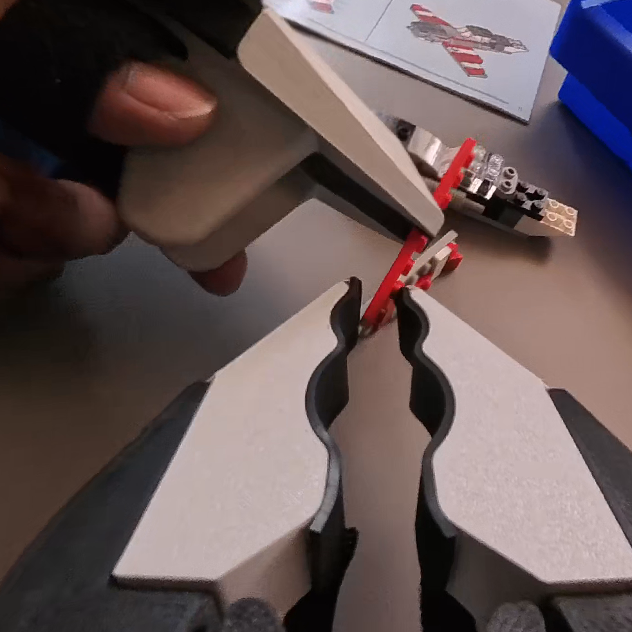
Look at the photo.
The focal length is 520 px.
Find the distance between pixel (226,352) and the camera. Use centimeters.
18.4 cm

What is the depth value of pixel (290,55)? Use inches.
4.7 in

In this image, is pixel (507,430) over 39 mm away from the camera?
yep

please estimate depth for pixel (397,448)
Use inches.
6.7 in

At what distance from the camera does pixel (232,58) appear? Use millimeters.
120 mm

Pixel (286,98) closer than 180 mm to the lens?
yep

